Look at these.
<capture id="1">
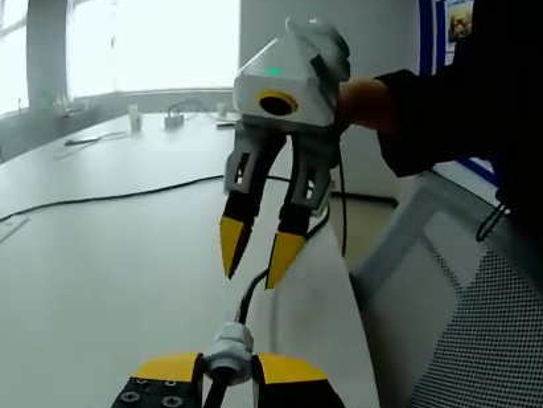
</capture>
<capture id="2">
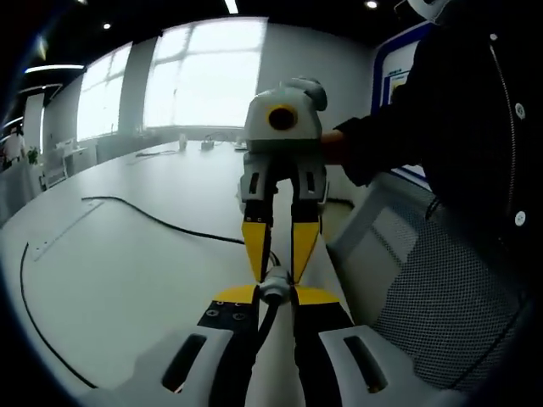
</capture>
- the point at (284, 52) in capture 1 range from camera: 172 mm
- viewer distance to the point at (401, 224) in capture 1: 314 mm
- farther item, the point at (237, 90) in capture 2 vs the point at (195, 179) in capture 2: The point at (237, 90) in capture 2
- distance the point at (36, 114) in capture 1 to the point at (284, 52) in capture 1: 3041 mm
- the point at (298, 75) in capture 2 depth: 1872 mm
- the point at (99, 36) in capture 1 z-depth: 1998 mm
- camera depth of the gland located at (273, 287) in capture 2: 111 mm
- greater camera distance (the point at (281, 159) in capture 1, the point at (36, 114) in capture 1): The point at (36, 114) in capture 1
